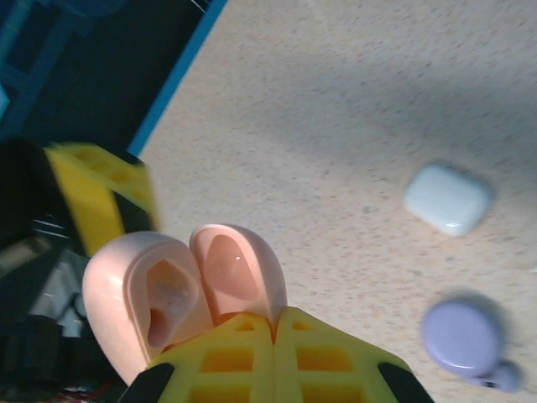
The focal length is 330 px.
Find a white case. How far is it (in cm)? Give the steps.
Location: (448, 198)
Endpoints: (415, 175), (482, 219)
Size in pixels = √((482 - 415)² + (219 - 175)²) = 80 px
Real size ≈ 5.9 cm
Distance from the camera = focal length · real size / size in pixels = 330 · 5.9 / 80 = 24.3 cm
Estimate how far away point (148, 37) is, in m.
0.61
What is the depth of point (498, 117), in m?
0.26
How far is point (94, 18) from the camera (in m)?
0.55
